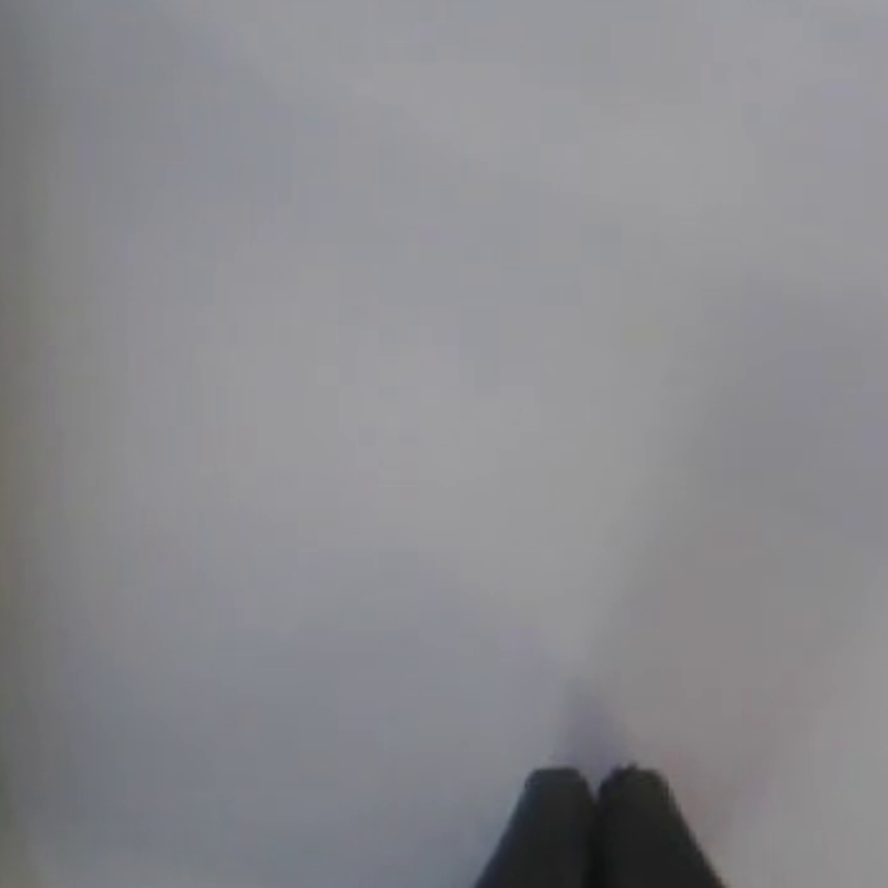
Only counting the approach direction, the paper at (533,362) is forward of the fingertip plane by 1.9 cm.
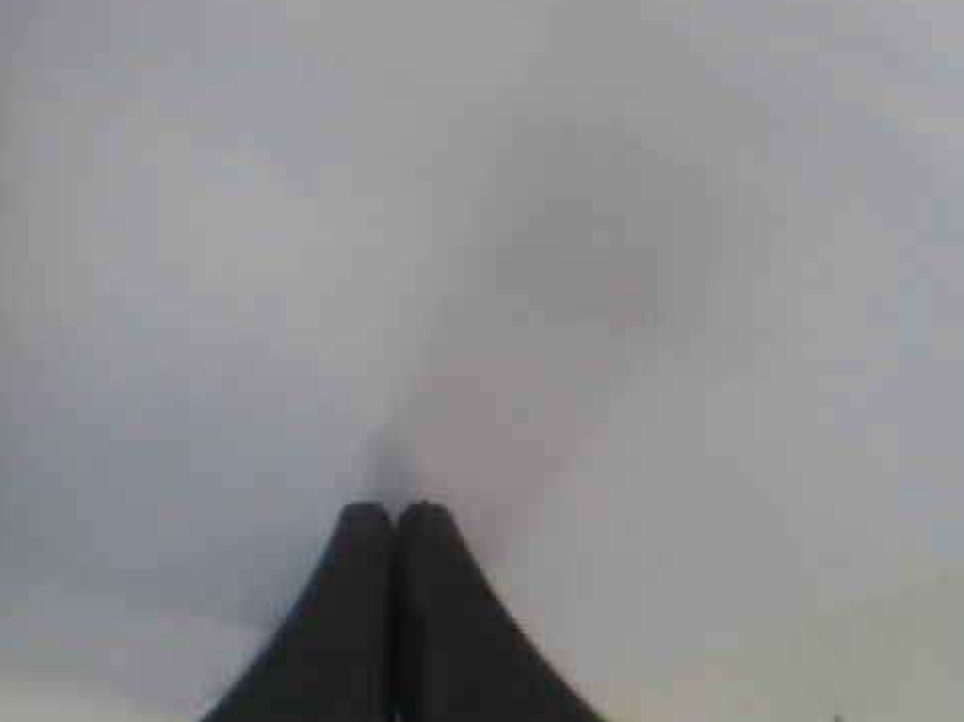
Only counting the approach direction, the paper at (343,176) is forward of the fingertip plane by 1.9 cm.
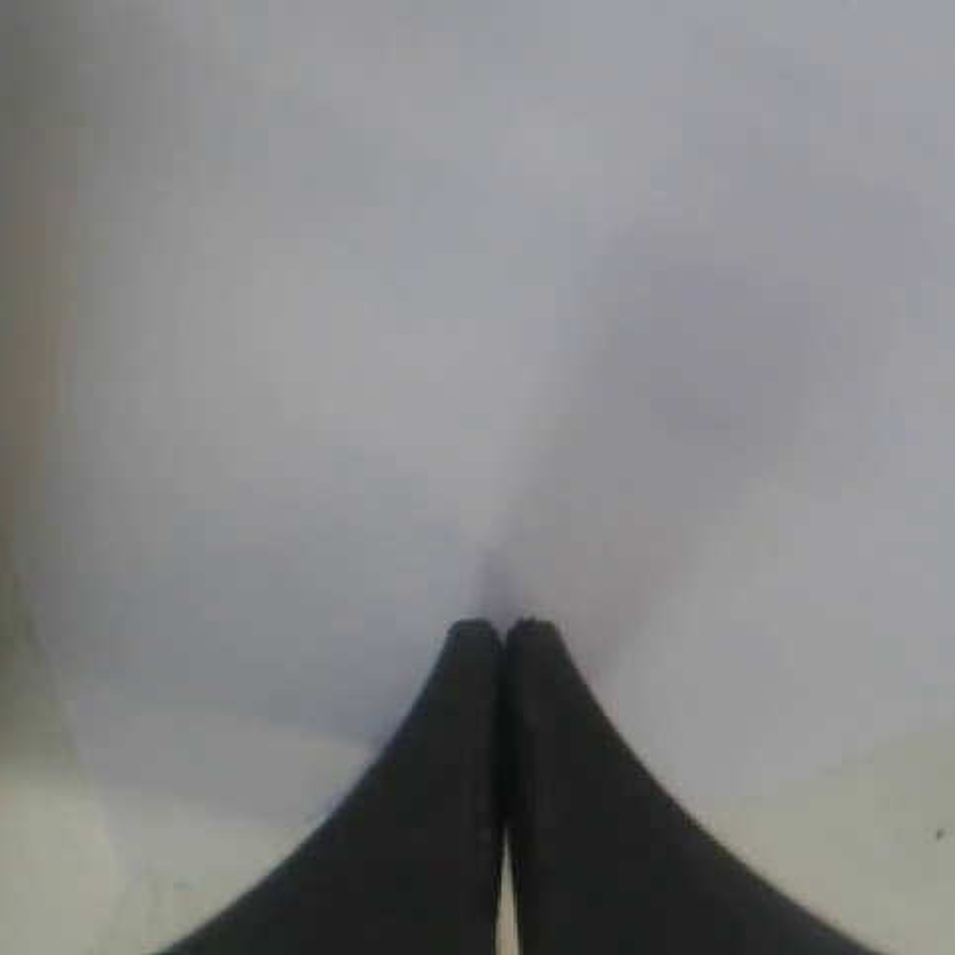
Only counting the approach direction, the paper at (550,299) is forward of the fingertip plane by 2.0 cm.
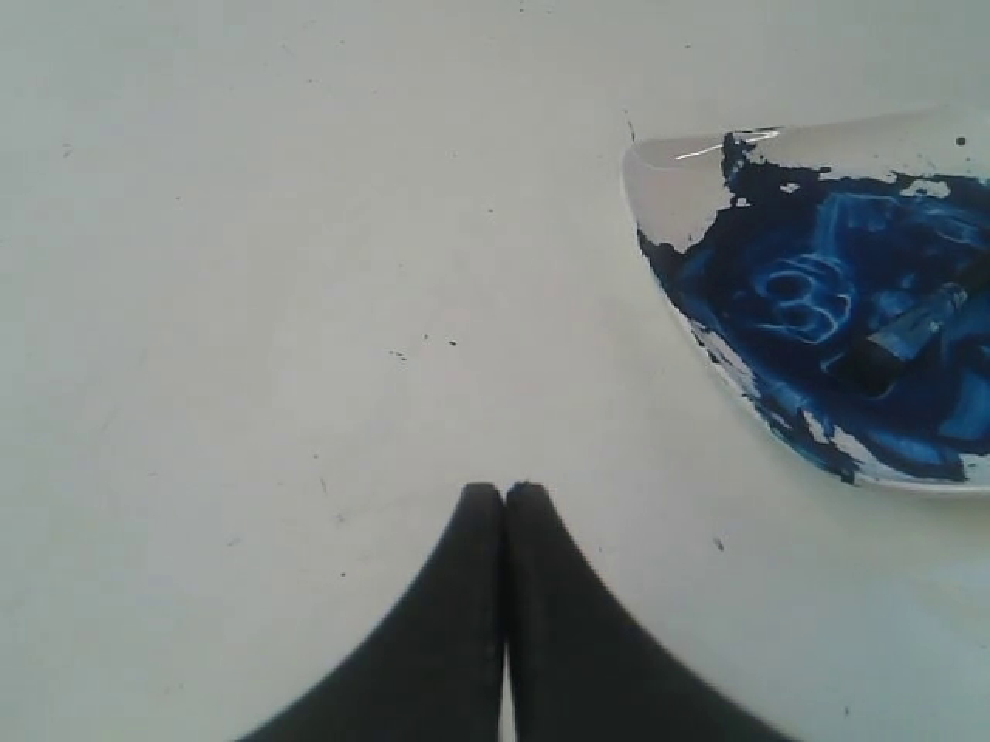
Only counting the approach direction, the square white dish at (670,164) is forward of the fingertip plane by 32.0 cm.
